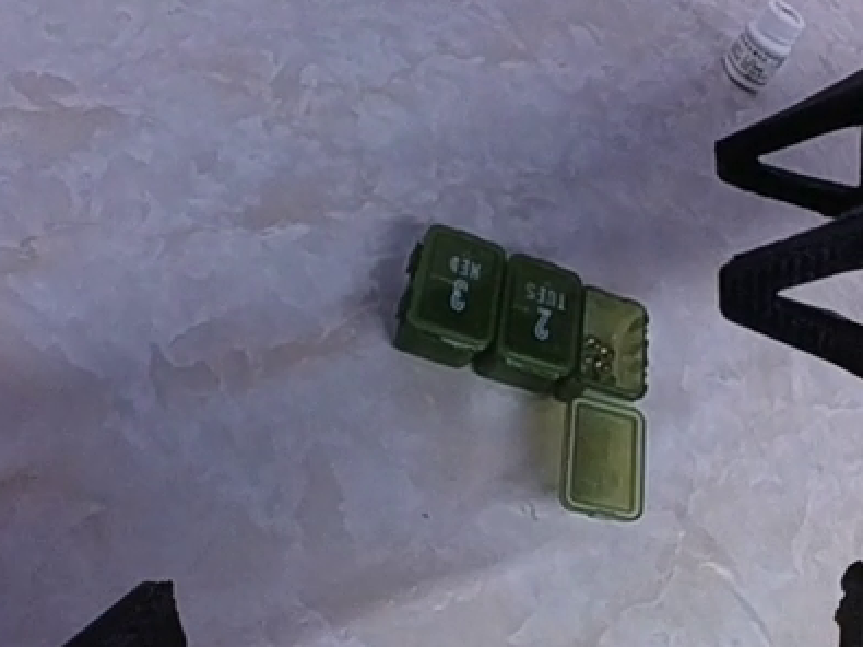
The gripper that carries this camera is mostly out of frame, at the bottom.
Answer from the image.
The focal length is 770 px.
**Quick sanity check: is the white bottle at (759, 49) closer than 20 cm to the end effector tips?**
no

